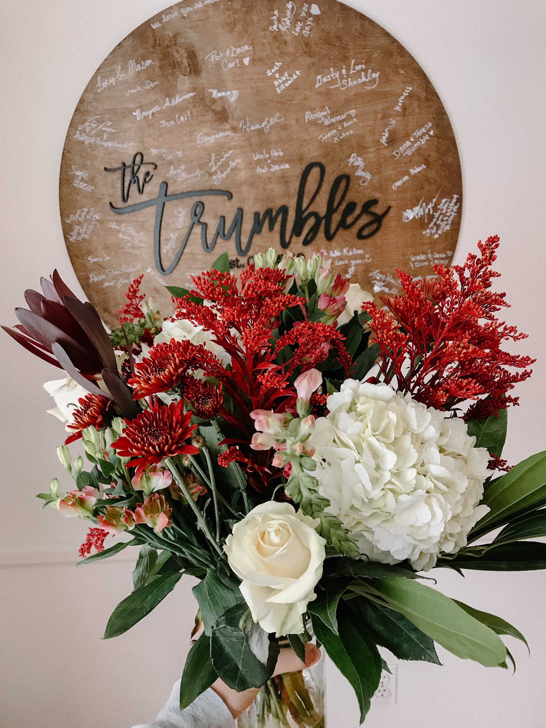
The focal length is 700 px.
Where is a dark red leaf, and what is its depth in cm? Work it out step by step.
Location: (60, 338)
Edge pixels: (15, 309), (100, 370)
Span in pixels = sqrt((100 - 15)**2 + (370 - 309)**2) = 105 px
True span ~ 7.7 cm
Depth = focal length * true span / span in pixels = 700 * 7.7 / 105 = 51.3 cm
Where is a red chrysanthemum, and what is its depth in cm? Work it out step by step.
Location: (172, 367)
Edge pixels: (129, 381), (212, 353)
Span in pixels = sqrt((212 - 129)**2 + (381 - 353)**2) = 88 px
True span ~ 6.4 cm
Depth = focal length * true span / span in pixels = 700 * 6.4 / 88 = 50.9 cm
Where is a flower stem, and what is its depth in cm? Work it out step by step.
Location: (212, 490)
Edge pixels: (205, 445), (219, 539)
Span in pixels = sqrt((219 - 205)**2 + (539 - 445)**2) = 95 px
True span ~ 7.3 cm
Depth = focal length * true span / span in pixels = 700 * 7.3 / 95 = 53.8 cm
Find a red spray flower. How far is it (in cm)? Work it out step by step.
Location: (450, 338)
Edge pixels: (428, 280), (480, 417)
Span in pixels = sqrt((480 - 428)**2 + (417 - 280)**2) = 147 px
True span ~ 11.6 cm
Depth = focal length * true span / span in pixels = 700 * 11.6 / 147 = 55.2 cm
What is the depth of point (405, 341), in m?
0.550
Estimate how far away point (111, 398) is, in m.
0.552
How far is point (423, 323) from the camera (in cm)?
54.5
